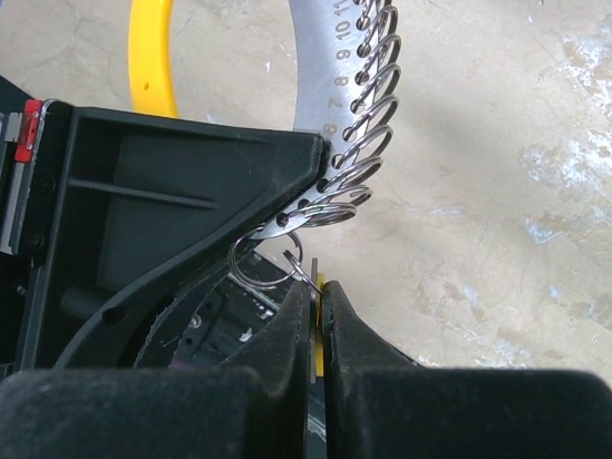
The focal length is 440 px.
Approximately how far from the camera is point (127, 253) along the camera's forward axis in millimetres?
146

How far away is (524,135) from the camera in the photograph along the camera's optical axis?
1.073 ft

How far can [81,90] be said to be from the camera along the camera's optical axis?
439 mm

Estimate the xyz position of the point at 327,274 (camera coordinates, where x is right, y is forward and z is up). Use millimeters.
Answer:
(19, 377, -39)

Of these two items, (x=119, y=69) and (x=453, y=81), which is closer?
(x=453, y=81)

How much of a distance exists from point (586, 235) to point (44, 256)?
343 millimetres

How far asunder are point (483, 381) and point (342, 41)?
11.3 cm

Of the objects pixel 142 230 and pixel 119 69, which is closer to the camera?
pixel 142 230

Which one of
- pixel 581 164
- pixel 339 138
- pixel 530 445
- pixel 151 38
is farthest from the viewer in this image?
pixel 581 164

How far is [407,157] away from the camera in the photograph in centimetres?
35.3

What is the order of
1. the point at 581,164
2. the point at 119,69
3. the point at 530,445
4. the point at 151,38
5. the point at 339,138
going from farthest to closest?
1. the point at 119,69
2. the point at 581,164
3. the point at 151,38
4. the point at 339,138
5. the point at 530,445

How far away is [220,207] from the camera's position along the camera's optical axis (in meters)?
0.134

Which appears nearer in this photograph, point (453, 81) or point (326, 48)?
point (326, 48)

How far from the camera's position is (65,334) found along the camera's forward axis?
0.144 metres

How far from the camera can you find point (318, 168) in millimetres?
125

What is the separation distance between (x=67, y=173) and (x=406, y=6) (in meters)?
0.304

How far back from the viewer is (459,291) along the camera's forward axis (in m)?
0.346

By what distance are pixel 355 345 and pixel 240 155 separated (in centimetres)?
7.0

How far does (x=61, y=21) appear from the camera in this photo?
1.450 feet

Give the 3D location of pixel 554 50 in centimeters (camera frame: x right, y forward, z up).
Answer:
(18.4, 31.9, 13.3)

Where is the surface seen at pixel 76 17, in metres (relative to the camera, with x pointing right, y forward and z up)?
(-0.222, 0.437, 0.206)

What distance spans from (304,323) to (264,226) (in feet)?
0.134

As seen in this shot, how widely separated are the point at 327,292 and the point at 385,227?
238 millimetres
